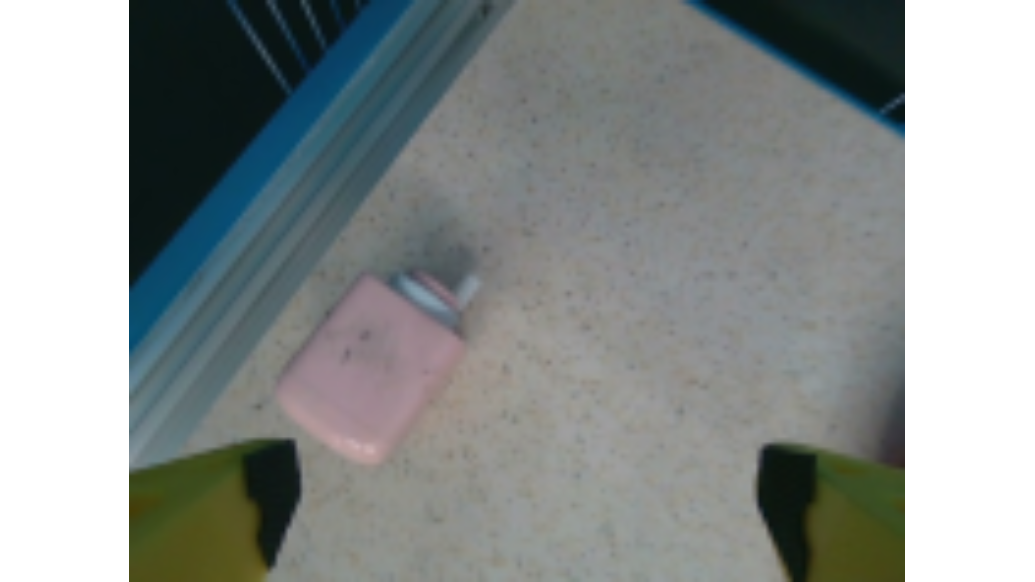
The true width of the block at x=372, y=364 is 2.1 inches.
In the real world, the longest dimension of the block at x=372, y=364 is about 3.0 inches.
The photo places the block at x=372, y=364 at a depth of 7.2 inches.
